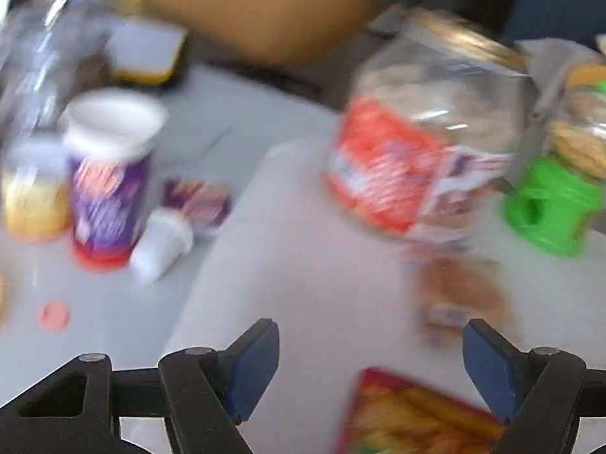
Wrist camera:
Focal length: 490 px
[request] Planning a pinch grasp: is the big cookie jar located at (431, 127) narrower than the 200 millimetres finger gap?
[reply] Yep.
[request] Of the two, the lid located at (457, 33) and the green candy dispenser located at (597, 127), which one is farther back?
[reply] The green candy dispenser.
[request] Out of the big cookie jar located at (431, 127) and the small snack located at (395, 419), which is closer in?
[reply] The small snack.
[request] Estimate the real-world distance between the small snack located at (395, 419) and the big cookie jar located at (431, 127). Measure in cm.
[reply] 17.1 centimetres.
